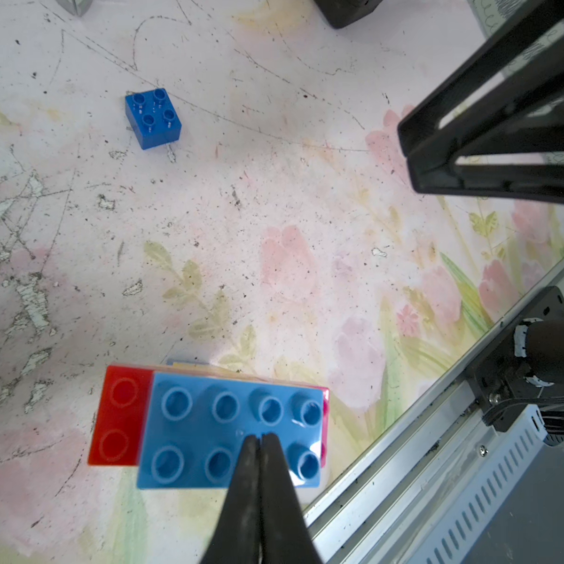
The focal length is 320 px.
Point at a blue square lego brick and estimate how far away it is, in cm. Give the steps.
Location: (206, 414)
Endpoints: (145, 430), (321, 439)
Size in the image = sqrt((321 - 145)^2 + (439 - 430)^2) = 176 px
Physical size: about 6.2 cm
Distance = focal length * physical size / size in the image = 320 * 6.2 / 176 = 11.3 cm
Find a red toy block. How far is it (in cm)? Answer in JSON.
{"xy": [115, 449], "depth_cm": 11.0}
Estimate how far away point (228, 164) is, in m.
0.276
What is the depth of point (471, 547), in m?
0.297
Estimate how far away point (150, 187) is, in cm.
24.8
